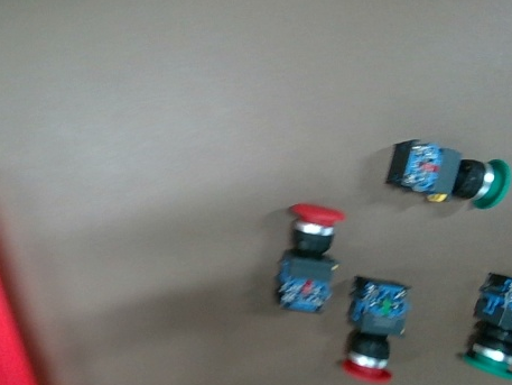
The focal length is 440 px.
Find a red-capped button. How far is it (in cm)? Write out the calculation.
Location: (318, 214)
Opposite edges: (290, 208), (342, 220)
Apparent span = √((342 - 290)² + (220 - 208)²) = 53 px
Physical span ≈ 3.9 cm
Depth = focal length · physical span / apparent span = 440 · 3.9 / 53 = 32.4 cm
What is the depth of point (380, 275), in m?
0.354
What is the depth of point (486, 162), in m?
0.345
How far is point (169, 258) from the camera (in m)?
0.341
